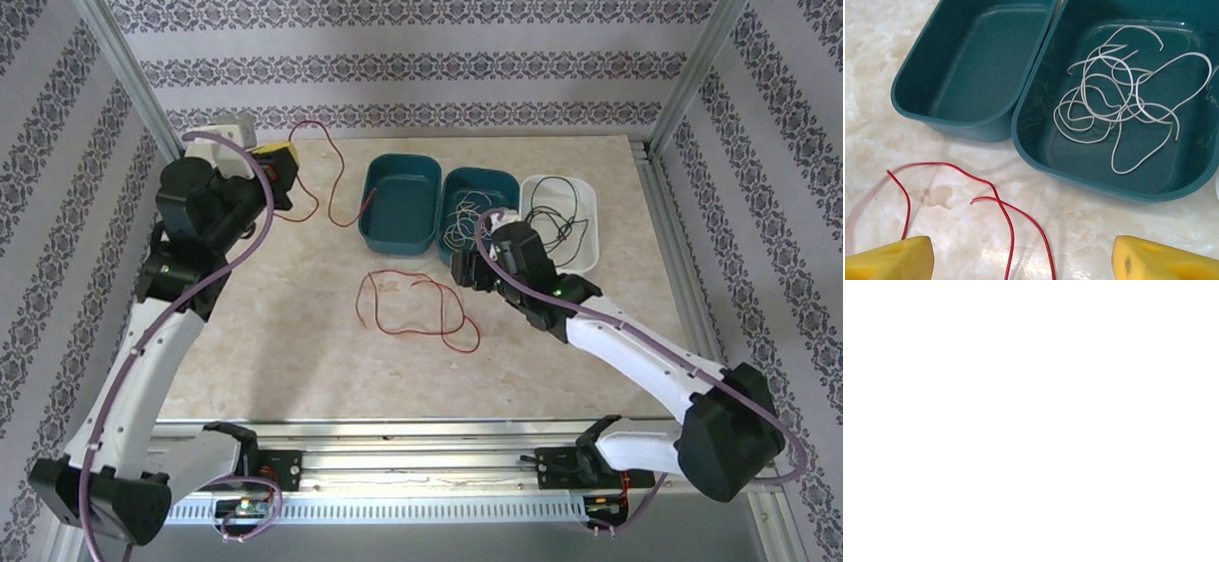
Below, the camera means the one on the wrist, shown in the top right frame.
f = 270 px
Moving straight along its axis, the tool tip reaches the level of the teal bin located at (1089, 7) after 287 mm.
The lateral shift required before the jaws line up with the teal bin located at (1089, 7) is 81 mm right.
